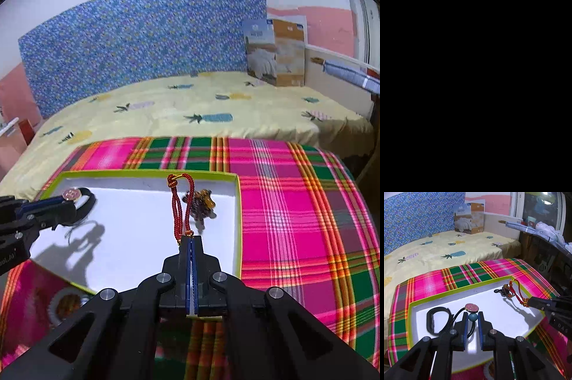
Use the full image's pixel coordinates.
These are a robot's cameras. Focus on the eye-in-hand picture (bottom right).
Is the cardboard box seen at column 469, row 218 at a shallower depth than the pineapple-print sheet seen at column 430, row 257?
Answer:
no
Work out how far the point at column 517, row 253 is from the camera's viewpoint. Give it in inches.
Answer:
39.4 inches
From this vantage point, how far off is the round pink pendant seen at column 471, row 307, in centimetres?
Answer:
12.4 centimetres
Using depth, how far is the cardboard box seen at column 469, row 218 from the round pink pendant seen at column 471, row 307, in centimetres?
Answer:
131.0 centimetres
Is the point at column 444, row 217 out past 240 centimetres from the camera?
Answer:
no
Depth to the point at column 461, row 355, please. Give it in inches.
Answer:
4.6 inches
